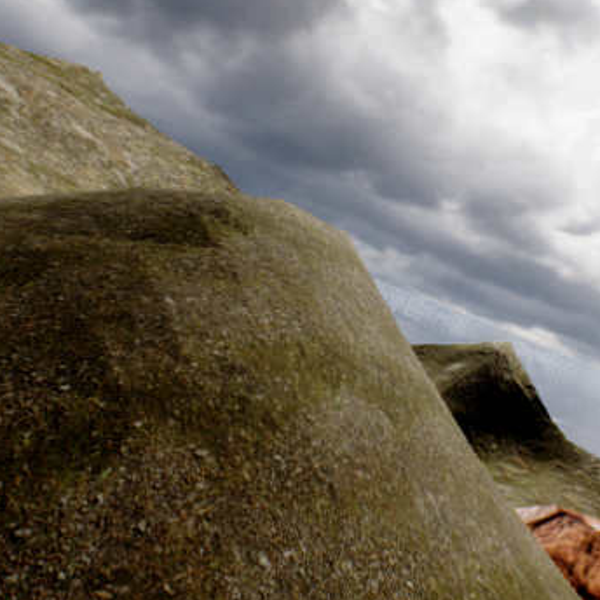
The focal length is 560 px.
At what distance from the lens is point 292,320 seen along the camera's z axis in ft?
28.3

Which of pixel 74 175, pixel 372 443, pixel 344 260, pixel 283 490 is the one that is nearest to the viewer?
pixel 283 490

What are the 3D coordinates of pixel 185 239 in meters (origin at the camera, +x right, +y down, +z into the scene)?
(-1.75, -1.01, 9.28)

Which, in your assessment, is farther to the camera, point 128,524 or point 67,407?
point 67,407

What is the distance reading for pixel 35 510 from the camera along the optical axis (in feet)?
18.3

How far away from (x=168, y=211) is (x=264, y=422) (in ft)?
14.8

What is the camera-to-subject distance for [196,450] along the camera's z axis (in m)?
6.41

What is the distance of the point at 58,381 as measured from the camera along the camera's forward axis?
260 inches

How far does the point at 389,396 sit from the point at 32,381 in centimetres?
485

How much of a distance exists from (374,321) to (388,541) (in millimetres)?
4595

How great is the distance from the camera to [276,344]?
801 centimetres

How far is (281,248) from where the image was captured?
10009 millimetres

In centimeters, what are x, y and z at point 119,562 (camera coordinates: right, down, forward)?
(-144, 213, 550)

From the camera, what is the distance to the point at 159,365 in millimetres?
7001

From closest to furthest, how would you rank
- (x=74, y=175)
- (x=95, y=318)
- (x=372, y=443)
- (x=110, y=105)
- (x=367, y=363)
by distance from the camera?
1. (x=95, y=318)
2. (x=372, y=443)
3. (x=367, y=363)
4. (x=74, y=175)
5. (x=110, y=105)

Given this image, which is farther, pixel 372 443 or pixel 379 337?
pixel 379 337

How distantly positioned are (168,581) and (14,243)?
18.2ft

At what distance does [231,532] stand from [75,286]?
3.73 meters

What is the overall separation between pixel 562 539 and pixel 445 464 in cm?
751

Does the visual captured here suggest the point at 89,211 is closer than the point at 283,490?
No

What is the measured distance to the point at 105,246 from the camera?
8.82 meters

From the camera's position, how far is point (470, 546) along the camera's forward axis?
317 inches

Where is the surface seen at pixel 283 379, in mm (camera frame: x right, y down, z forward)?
(-152, 969, 7636)
